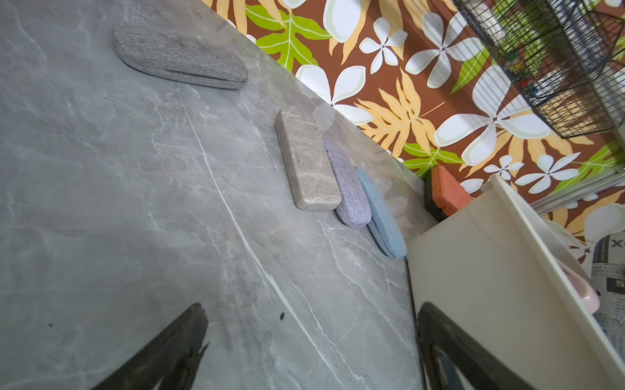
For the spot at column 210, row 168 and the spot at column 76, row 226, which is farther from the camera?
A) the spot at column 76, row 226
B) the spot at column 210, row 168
B) the spot at column 210, row 168
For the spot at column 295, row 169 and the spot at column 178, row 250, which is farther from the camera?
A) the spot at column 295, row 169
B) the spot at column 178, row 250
A) the spot at column 295, row 169
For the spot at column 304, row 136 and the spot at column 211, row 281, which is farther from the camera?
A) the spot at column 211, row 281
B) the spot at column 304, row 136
B) the spot at column 304, row 136
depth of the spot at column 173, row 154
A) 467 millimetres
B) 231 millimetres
B) 231 millimetres
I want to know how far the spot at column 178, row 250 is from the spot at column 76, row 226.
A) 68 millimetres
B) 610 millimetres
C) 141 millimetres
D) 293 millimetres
A) 68 millimetres
